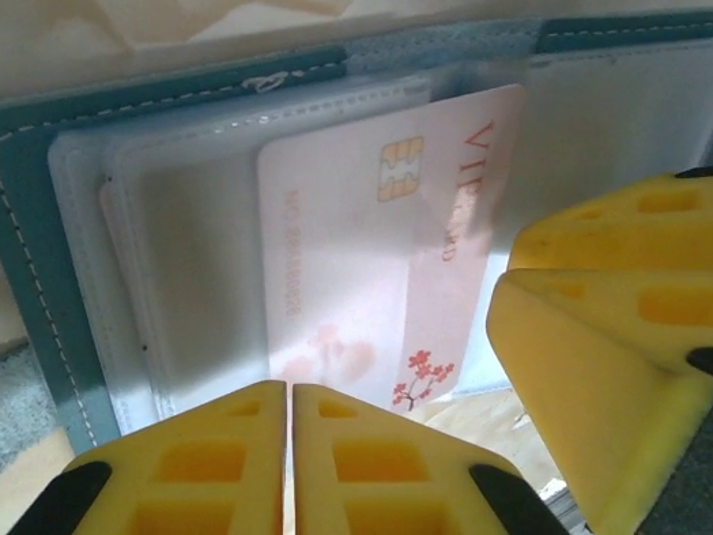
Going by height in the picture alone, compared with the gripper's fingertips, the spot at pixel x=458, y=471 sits lower.
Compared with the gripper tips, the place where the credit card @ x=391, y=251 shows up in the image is higher.
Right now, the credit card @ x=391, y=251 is 3.5 cm from the gripper tips.
